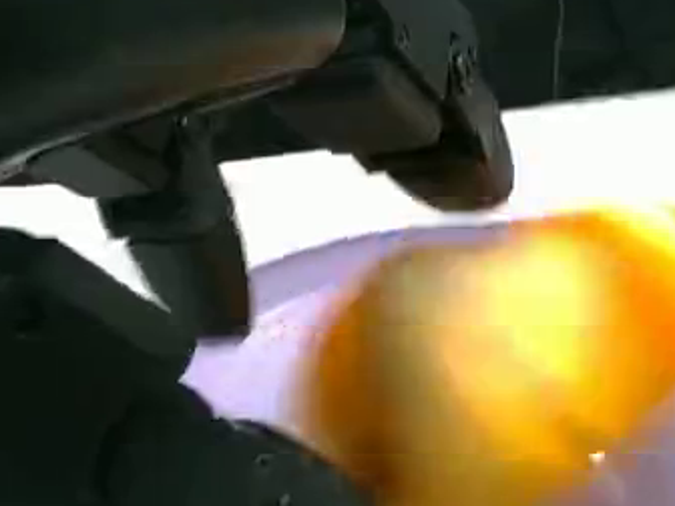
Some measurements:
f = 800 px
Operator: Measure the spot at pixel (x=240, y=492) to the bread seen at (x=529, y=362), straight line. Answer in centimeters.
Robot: The distance separating the spot at pixel (x=240, y=492) and the bread seen at (x=529, y=362) is roughly 5.5 cm.
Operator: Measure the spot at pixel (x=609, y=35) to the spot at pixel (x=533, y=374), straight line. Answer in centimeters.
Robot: The distance separating the spot at pixel (x=609, y=35) and the spot at pixel (x=533, y=374) is roughly 70.8 cm.
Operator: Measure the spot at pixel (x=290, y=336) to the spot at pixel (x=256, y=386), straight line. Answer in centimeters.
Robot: The distance separating the spot at pixel (x=290, y=336) and the spot at pixel (x=256, y=386) is roughly 2.5 cm.
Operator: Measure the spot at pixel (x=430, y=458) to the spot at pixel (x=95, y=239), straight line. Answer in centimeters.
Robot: The distance separating the spot at pixel (x=430, y=458) and the spot at pixel (x=95, y=239) is roughly 29.9 cm.
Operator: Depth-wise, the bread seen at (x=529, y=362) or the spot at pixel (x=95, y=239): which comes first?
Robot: From the camera's viewpoint, the closer of the bread seen at (x=529, y=362) and the spot at pixel (x=95, y=239) is the bread seen at (x=529, y=362).
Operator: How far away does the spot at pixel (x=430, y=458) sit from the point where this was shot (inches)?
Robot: Seen from the camera, the spot at pixel (x=430, y=458) lies at a depth of 5.4 in.
